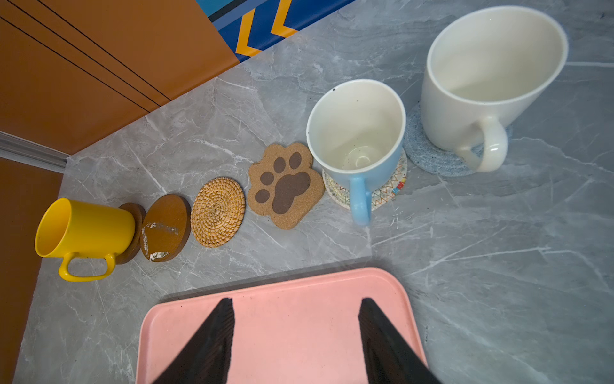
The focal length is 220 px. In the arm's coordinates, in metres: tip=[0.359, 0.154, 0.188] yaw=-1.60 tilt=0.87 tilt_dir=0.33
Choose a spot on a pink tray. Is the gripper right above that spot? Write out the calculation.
Pink tray: at (297, 332)
Spot straight below the gripper: (356, 281)
Offset right in the picture ≈ -0.072 m
Offset up in the picture ≈ -0.053 m
Picture right, in the arm's axes = (cos(yaw), sin(yaw)) = (cos(-1.60), sin(-1.60)) = (-0.029, -1.000)
Picture up, in the arm's axes = (-sin(yaw), cos(yaw)) = (1.000, -0.029)
Move = offset right * picture right + offset up * picture up = -0.072 * (-0.029, -1.000) + (-0.053) * (1.000, -0.029) = (-0.051, 0.074) m
Target = tip + move = (0.359, 0.154) + (-0.051, 0.074) = (0.308, 0.228) m
Distance to move = sqrt((-0.051)^2 + 0.074^2) = 0.090 m
Lined up (within 0.02 m)? 0.090 >= 0.02, so no
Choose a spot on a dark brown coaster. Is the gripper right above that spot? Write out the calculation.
Dark brown coaster: at (165, 231)
Spot straight below the gripper: (356, 281)
Offset right in the picture ≈ -0.311 m
Offset up in the picture ≈ 0.069 m
Picture right, in the arm's axes = (cos(yaw), sin(yaw)) = (cos(-1.60), sin(-1.60)) = (-0.029, -1.000)
Picture up, in the arm's axes = (-sin(yaw), cos(yaw)) = (1.000, -0.029)
Move = offset right * picture right + offset up * picture up = -0.311 * (-0.029, -1.000) + 0.069 * (1.000, -0.029) = (0.078, 0.309) m
Target = tip + move = (0.359, 0.154) + (0.078, 0.309) = (0.437, 0.463) m
Distance to move = sqrt(0.078^2 + 0.309^2) = 0.319 m
Lined up (within 0.02 m)? 0.319 >= 0.02, so no
